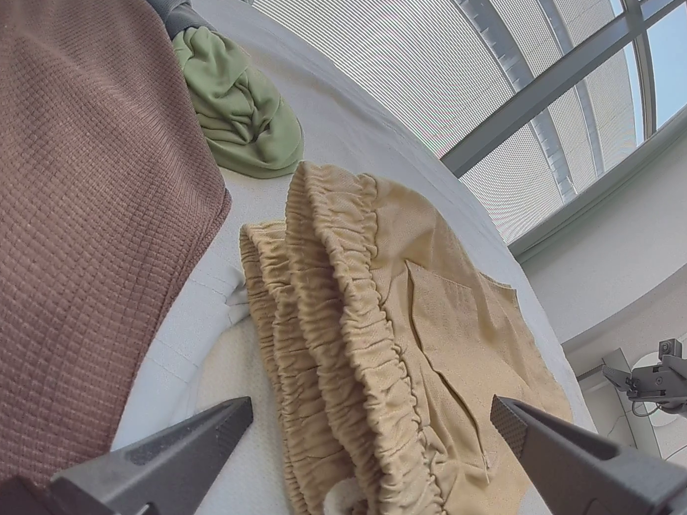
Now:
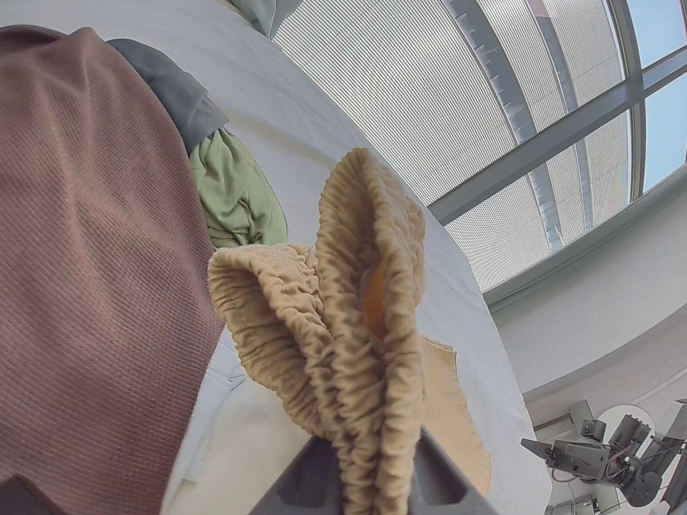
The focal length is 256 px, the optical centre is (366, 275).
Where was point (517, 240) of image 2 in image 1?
[529, 193]
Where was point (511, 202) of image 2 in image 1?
[518, 155]
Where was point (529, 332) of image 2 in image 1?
[552, 287]
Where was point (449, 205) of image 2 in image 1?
[456, 160]
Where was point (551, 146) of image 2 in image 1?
[551, 90]
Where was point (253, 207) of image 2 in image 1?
[256, 91]
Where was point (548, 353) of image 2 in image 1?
[574, 307]
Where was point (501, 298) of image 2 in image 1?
[521, 252]
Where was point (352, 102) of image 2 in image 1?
[342, 65]
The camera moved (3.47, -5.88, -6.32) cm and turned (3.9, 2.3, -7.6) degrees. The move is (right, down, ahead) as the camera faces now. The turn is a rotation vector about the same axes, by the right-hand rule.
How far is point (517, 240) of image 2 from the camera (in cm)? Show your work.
Same point in image 1: (529, 193)
Lens distortion: too large to triangulate
Depth by eye ≈ 171.1 cm
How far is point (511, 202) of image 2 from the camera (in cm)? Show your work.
Same point in image 1: (518, 155)
Lens distortion: too large to triangulate
Depth by eye ≈ 146.7 cm
